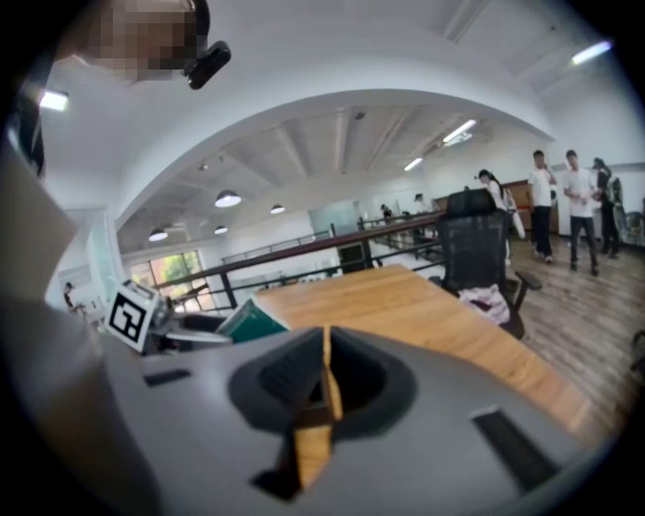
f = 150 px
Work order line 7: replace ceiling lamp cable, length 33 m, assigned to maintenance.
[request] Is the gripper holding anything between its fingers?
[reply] No, nothing that can be seen.
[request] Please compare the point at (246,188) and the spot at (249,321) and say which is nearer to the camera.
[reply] The spot at (249,321).
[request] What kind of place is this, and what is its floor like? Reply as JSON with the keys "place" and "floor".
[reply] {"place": "large indoor room like an office or workshop", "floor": "wood-look planks"}
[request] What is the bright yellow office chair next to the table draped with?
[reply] The chair is black, not yellow; a pale pinkish cloth is on it.
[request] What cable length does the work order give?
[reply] 33 m
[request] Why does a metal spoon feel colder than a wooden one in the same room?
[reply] Metal conducts heat away from your hand faster than wood does.
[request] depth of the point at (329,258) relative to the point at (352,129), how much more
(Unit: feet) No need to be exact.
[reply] About 9 ft.
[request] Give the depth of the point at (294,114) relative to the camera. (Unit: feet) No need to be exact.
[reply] About 3 ft.
